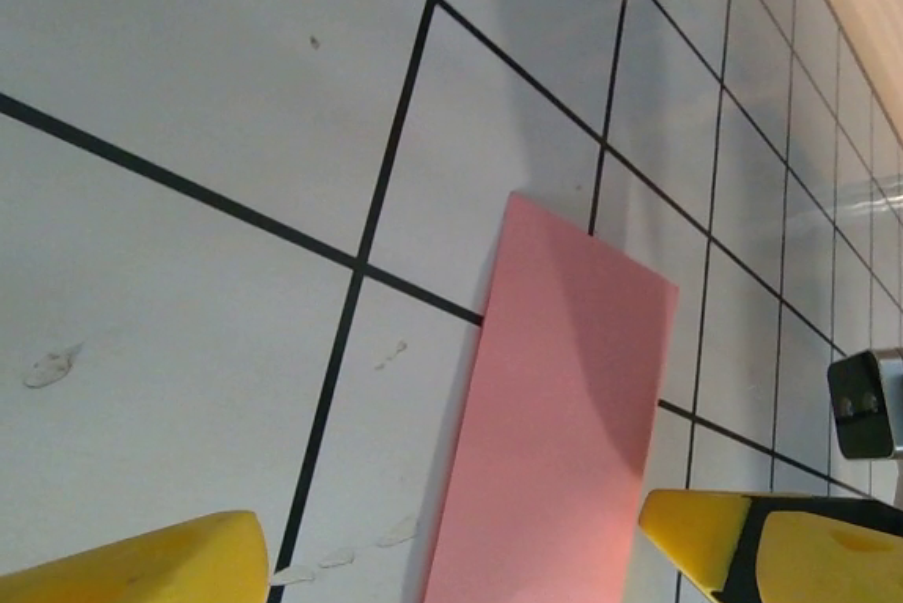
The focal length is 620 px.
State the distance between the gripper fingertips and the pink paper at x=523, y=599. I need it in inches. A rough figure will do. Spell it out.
Five inches
